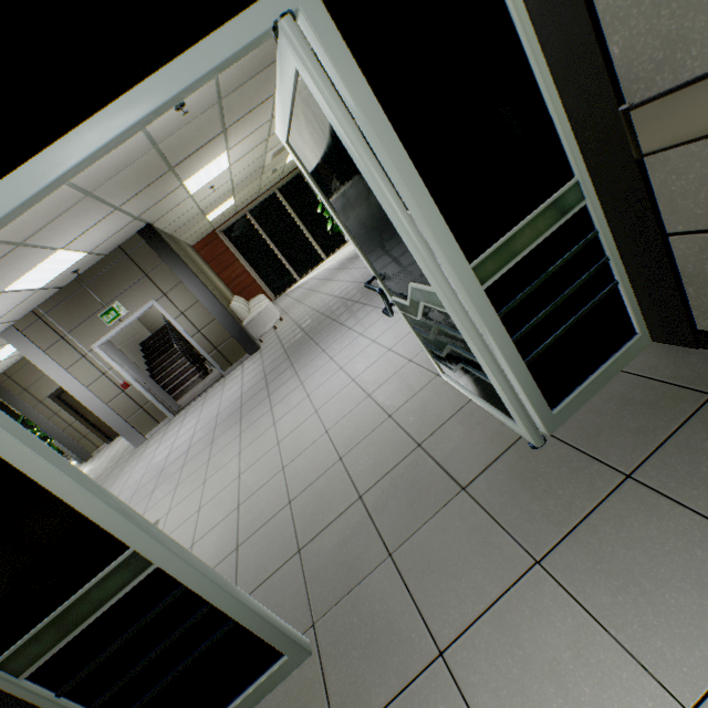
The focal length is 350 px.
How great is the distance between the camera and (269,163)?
9.20 metres

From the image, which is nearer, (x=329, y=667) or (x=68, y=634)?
(x=68, y=634)

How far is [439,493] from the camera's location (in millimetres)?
1900

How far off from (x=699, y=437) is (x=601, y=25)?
151cm

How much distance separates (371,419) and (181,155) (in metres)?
4.92

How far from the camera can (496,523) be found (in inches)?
62.4

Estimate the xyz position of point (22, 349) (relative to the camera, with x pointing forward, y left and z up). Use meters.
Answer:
(6.79, 6.35, 0.10)

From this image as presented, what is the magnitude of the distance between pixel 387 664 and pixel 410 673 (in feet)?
0.37

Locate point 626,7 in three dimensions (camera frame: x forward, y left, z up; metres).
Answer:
(1.09, -0.84, 1.06)

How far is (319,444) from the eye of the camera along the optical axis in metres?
3.09

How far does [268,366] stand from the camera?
6.34m

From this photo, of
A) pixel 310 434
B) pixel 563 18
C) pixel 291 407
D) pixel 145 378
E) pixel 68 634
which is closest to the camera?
pixel 563 18

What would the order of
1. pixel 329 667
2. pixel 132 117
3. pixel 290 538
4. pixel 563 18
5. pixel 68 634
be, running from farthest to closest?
pixel 290 538
pixel 329 667
pixel 68 634
pixel 563 18
pixel 132 117

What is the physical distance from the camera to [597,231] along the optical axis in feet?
5.28

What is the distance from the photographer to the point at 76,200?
4258 mm

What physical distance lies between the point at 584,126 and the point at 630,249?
0.57m

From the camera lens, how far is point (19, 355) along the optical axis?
930 centimetres

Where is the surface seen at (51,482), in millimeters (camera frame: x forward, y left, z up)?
(1169, 999, -426)

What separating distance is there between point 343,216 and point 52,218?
13.9ft

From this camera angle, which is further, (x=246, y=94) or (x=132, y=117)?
(x=246, y=94)

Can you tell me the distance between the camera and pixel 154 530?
4.39 feet

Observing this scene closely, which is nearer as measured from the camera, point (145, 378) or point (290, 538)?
point (290, 538)

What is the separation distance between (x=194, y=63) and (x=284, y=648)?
2245mm
